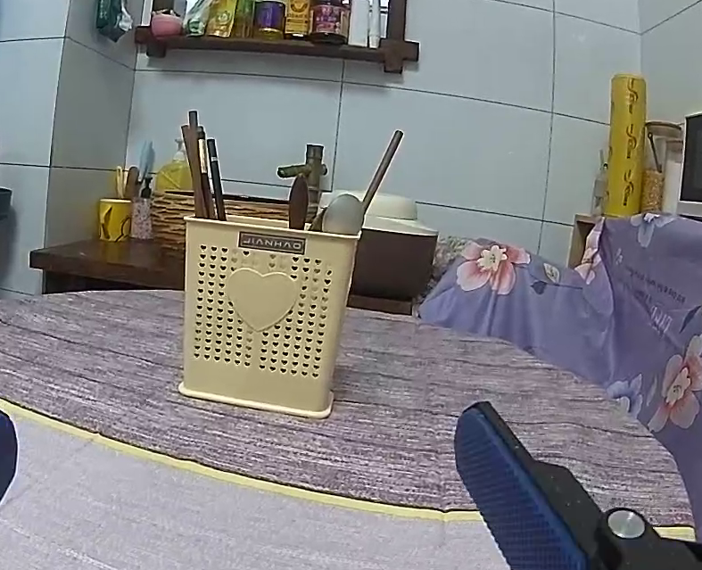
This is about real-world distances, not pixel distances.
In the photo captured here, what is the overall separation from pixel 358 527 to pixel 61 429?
21.8 cm

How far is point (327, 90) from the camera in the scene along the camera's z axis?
139.4cm

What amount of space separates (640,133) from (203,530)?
130.8cm

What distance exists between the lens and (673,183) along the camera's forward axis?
1.086m

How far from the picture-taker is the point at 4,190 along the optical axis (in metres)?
0.988

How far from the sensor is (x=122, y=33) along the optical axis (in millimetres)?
1154

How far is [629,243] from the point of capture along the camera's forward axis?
110.1cm

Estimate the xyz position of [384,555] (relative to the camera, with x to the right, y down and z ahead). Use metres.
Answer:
(0.024, 0.147, 0.275)

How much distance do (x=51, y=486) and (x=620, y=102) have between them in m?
1.370

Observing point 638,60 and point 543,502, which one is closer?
point 543,502

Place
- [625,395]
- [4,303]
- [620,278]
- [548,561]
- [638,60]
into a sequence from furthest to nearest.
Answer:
[638,60]
[620,278]
[625,395]
[4,303]
[548,561]

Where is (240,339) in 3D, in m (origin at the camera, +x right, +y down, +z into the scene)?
(-0.089, 0.045, 0.440)

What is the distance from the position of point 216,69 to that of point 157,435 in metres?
1.252

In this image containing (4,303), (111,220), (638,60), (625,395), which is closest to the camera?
(4,303)

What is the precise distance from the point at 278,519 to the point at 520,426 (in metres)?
0.257

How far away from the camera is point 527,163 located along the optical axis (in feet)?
4.659

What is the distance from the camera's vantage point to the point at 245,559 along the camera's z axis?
25.5 cm

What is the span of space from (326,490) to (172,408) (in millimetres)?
155

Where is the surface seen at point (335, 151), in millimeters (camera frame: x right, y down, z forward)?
(-35, -351, 1421)

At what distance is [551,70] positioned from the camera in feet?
4.512

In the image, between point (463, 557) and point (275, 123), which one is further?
point (275, 123)

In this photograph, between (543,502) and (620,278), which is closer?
(543,502)

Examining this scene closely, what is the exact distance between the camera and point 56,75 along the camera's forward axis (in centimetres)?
100.1
